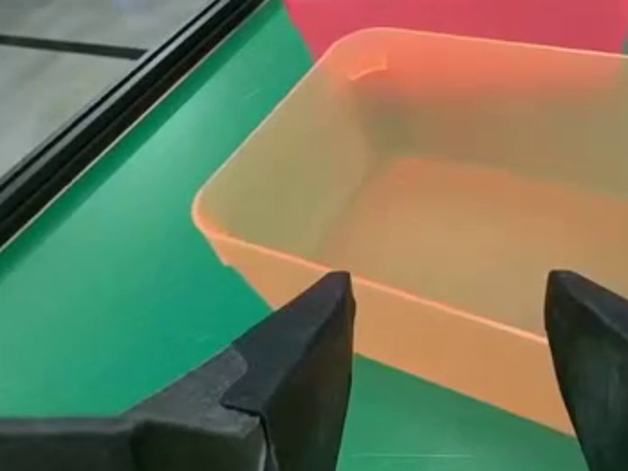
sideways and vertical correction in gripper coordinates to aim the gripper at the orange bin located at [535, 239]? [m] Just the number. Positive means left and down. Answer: -0.055, 0.055
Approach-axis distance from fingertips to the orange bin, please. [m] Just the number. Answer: 0.153
